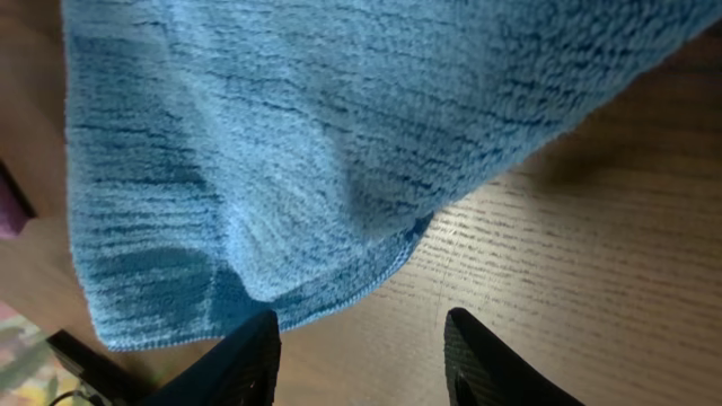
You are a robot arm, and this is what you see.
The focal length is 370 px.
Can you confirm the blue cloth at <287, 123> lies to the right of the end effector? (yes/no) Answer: no
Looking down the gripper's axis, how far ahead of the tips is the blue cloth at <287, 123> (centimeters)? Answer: 4.2 cm from the fingertips.
